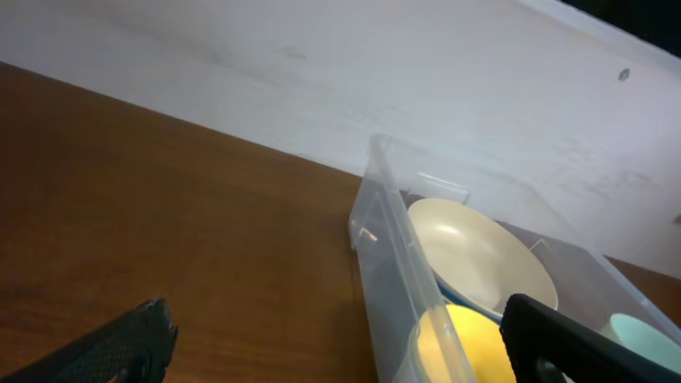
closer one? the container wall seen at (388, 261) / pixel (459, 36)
the container wall seen at (388, 261)

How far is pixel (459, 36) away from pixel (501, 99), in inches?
5.4 in

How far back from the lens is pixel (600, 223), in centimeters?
74.5 cm

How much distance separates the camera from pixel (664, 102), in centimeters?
60.5 cm

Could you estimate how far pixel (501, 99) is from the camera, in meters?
0.596 m

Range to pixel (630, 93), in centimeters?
59.5 cm

